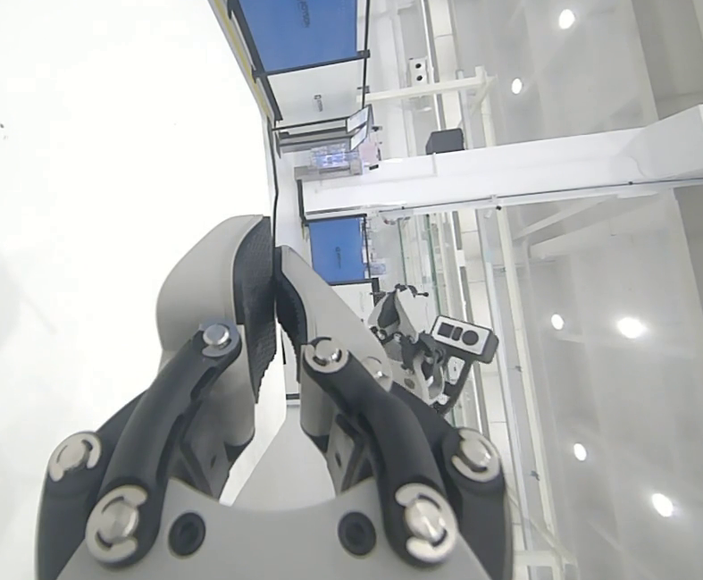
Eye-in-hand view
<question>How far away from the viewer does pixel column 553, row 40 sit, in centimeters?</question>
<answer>Somewhere near 409.9 cm.</answer>
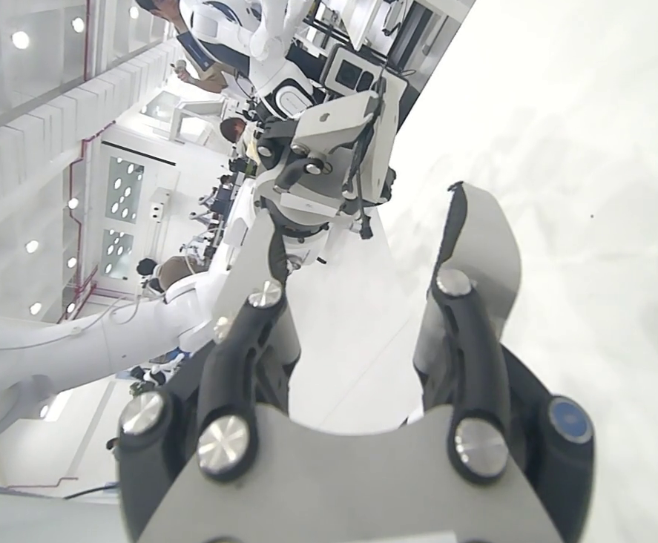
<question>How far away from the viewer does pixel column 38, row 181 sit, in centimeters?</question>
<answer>Somewhere near 414.6 cm.</answer>
